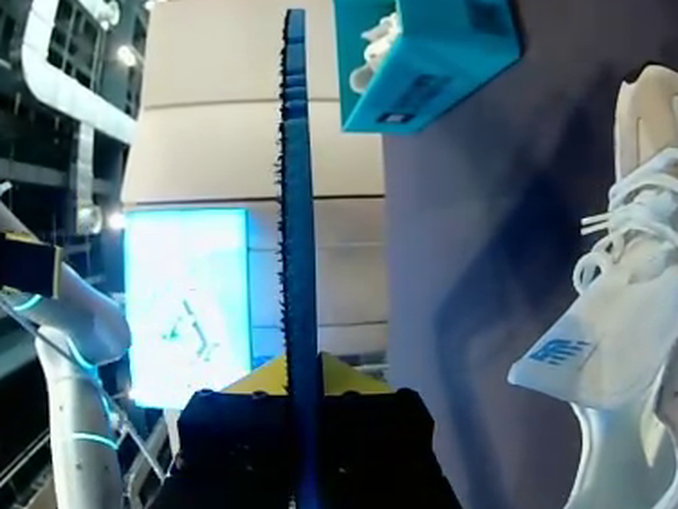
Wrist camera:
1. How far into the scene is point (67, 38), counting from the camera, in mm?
Point (67, 38) sits about 3983 millimetres away.
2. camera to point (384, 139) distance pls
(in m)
I'd say 0.878 metres.
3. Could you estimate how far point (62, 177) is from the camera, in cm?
Roughly 476.2 centimetres from the viewpoint.
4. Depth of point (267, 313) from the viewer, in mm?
Estimated at 1903 millimetres.
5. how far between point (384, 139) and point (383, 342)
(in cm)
About 155.4 centimetres apart.
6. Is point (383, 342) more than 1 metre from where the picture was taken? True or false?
True.
